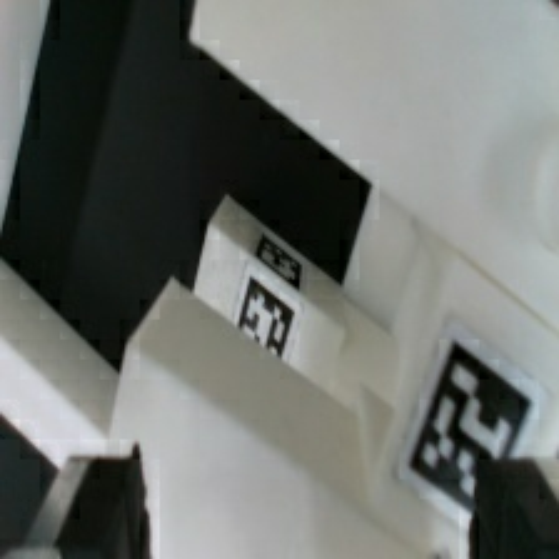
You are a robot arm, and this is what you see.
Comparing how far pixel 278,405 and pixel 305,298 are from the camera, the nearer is pixel 278,405.
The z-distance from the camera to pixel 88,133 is 186 mm.
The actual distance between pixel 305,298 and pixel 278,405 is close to 61 mm.
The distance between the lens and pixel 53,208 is 193 mm.
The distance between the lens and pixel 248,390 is 98 mm.
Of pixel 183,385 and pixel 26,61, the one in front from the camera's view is pixel 183,385.
